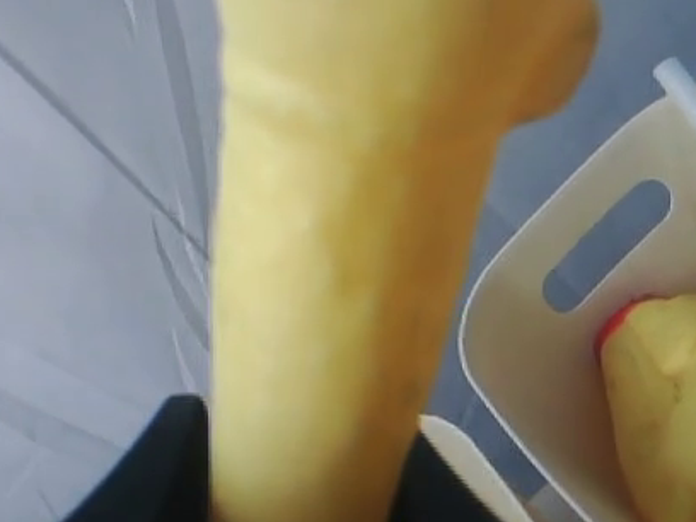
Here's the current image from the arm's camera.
**Question:** Give me the depth of the point at (154, 45). Give it in millimetres.
**Answer:** 442 mm

**Question:** How far does the point at (164, 224) lie from the point of view of this shot in millimetres?
**Answer:** 488 mm

**Question:** At what distance from the camera does the point at (174, 2) appear in millimetres?
**Answer:** 436 mm

**Question:** Distance of the point at (336, 195) relative to the point at (546, 459) in millimetres?
**Answer:** 268 mm

**Question:** Depth estimate for the point at (154, 266), please. Give it in millimetres.
**Answer:** 499 mm

**Question:** Quick one: depth of the point at (336, 195) in millimetres?
**Answer:** 73 mm

**Question:** Distance of the point at (546, 459) from the lens in millimetres?
**Answer:** 319 mm

**Question:** For the log: distance between the point at (174, 2) and the point at (609, 26) in millimetres?
**Answer:** 267 mm

